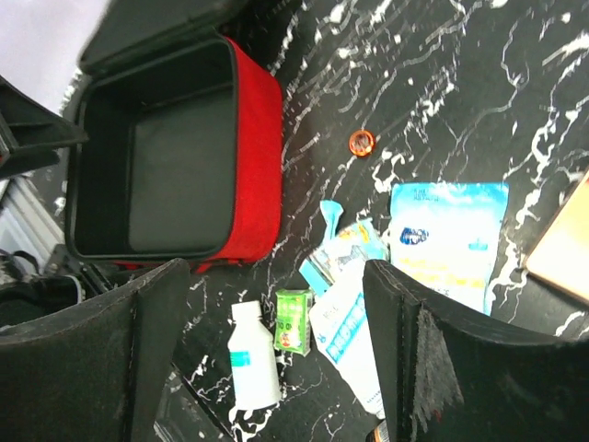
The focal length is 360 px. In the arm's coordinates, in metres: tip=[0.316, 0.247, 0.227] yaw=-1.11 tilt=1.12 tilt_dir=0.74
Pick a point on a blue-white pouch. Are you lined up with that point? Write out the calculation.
Blue-white pouch: at (444, 227)
Spot straight below the gripper: (394, 276)
Error right in the picture ~ 0.048 m
Error up in the picture ~ 0.039 m
Picture right, in the arm's axes = (cos(yaw), sin(yaw)) = (cos(-1.11), sin(-1.11)) = (0.445, -0.896)
Picture up, in the arm's axes = (-sin(yaw), cos(yaw)) = (0.896, 0.445)
Move = error right * picture right + error up * picture up = 0.048 * (0.445, -0.896) + 0.039 * (0.896, 0.445) = (0.056, -0.026) m
Goal = tip + move = (0.316, 0.247) + (0.056, -0.026) = (0.372, 0.221) m
Length of the move = sqrt(0.056**2 + (-0.026)**2) = 0.062 m
Lined up (within 0.02 m)? 0.062 >= 0.02, so no
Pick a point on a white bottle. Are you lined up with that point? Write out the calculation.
White bottle: at (250, 344)
Spot straight below the gripper: (394, 276)
Error right in the picture ~ -0.130 m
Error up in the picture ~ -0.065 m
Picture right, in the arm's axes = (cos(yaw), sin(yaw)) = (cos(-1.11), sin(-1.11)) = (0.445, -0.896)
Picture up, in the arm's axes = (-sin(yaw), cos(yaw)) = (0.896, 0.445)
Move = error right * picture right + error up * picture up = -0.130 * (0.445, -0.896) + (-0.065) * (0.896, 0.445) = (-0.116, 0.088) m
Goal = tip + move = (0.316, 0.247) + (-0.116, 0.088) = (0.200, 0.335) m
Length of the move = sqrt((-0.116)**2 + 0.088**2) = 0.146 m
Lined up (within 0.02 m)? 0.146 >= 0.02, so no
